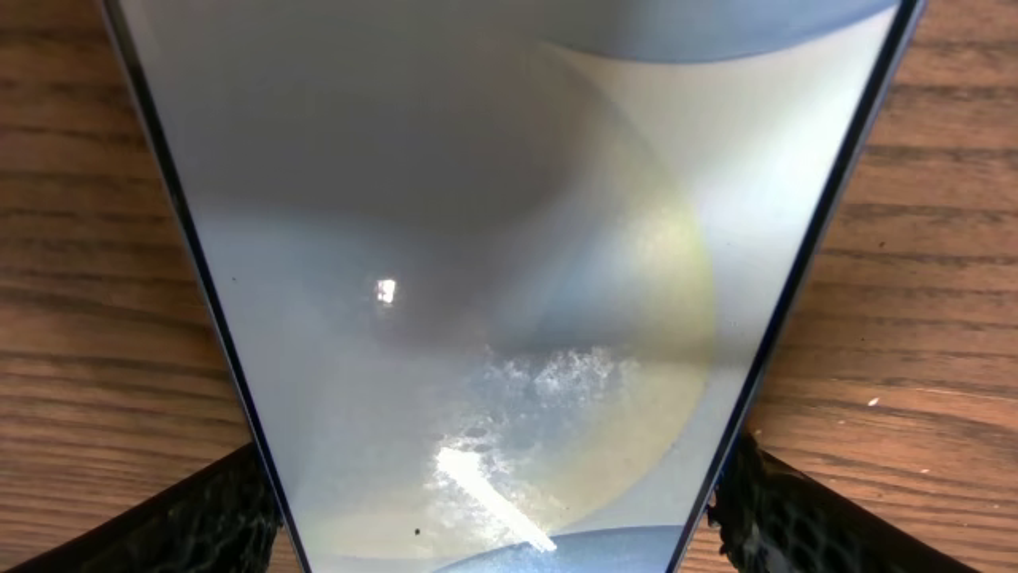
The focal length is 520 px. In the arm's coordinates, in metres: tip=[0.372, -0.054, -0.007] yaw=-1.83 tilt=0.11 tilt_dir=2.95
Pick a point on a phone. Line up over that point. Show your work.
Phone: pixel (503, 188)
Going straight down, the gripper lands at: (505, 470)
Error right in the image ≈ -0.001 m
Error up in the image ≈ 0.057 m
Image right, in the arm's axes = (cos(yaw), sin(yaw)) = (cos(-1.83), sin(-1.83)) = (-0.256, -0.967)
Image up, in the arm's axes = (-sin(yaw), cos(yaw)) = (0.967, -0.256)
Move = error right · image right + error up · image up = -0.001 · (-0.256, -0.967) + 0.057 · (0.967, -0.256) = (0.055, -0.014) m
Goal = tip + move = (0.372, -0.054) + (0.055, -0.014) = (0.427, -0.068) m
Length of the move = √(0.055² + (-0.014)²) = 0.057 m
Lined up already (within 0.02 m)? 0.057 ≥ 0.02, so no
